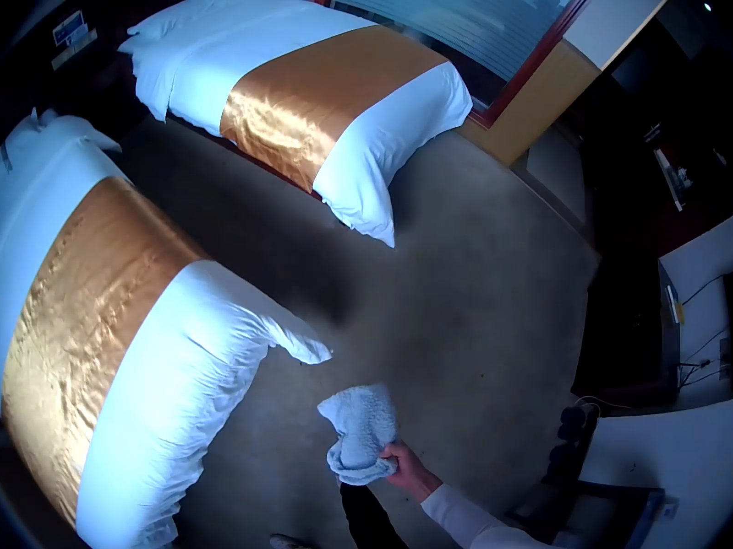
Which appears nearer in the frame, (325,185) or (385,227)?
(325,185)

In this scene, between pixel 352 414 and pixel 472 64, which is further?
pixel 472 64

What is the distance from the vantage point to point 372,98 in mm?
830

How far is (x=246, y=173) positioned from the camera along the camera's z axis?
1.20 meters

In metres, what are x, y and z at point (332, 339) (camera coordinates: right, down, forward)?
(-0.133, 0.250, 1.065)

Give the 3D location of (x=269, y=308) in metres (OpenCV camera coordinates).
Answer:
(-0.237, 0.084, 0.657)

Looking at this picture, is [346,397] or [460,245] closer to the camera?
[346,397]

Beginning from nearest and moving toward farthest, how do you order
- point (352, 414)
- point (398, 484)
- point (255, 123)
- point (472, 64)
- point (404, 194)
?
1. point (398, 484)
2. point (352, 414)
3. point (255, 123)
4. point (404, 194)
5. point (472, 64)

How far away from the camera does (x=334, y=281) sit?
44.57 inches

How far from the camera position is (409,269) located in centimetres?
124.7

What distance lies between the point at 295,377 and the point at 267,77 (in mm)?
1120

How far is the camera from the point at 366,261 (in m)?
1.21

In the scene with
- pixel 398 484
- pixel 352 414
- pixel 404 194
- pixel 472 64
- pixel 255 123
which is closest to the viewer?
pixel 398 484

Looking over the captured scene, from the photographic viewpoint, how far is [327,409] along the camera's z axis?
504 millimetres

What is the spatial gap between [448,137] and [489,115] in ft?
1.07

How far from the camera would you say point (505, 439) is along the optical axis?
110.6 cm

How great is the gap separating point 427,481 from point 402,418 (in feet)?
2.21

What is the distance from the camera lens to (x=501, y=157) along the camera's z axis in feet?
5.54

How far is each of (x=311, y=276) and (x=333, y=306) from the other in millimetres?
155

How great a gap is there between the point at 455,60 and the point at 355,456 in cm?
265.9

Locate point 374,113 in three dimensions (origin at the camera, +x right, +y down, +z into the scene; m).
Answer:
(0.022, -0.522, 0.812)

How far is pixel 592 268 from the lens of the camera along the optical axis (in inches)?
68.73

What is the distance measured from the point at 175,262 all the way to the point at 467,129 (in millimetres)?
1812
